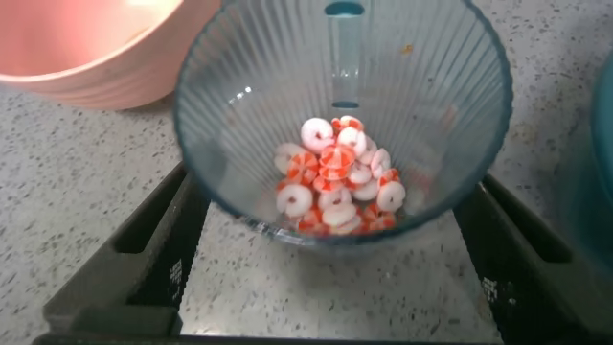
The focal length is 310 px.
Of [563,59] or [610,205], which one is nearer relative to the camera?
[610,205]

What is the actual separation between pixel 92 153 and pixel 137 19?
0.348 ft

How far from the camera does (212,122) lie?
0.382 feet

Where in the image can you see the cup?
[340, 115]

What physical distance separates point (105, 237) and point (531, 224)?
0.693 ft

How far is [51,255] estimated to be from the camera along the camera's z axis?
0.188 m

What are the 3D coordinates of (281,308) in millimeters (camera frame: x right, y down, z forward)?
(-12, 69, 162)

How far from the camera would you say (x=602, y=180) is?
95mm

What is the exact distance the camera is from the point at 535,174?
16.9 centimetres

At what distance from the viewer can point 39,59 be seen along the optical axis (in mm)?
196

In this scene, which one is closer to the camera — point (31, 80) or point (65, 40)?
point (31, 80)

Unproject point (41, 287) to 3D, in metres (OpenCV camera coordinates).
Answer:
(-0.156, 0.066, 0.182)

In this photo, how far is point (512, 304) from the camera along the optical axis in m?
0.082

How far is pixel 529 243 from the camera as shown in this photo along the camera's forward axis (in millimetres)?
82

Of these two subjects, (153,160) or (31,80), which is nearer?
(31,80)

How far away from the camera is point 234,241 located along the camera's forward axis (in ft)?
0.580

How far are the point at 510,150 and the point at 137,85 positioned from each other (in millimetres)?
208

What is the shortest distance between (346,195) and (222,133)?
0.215 feet
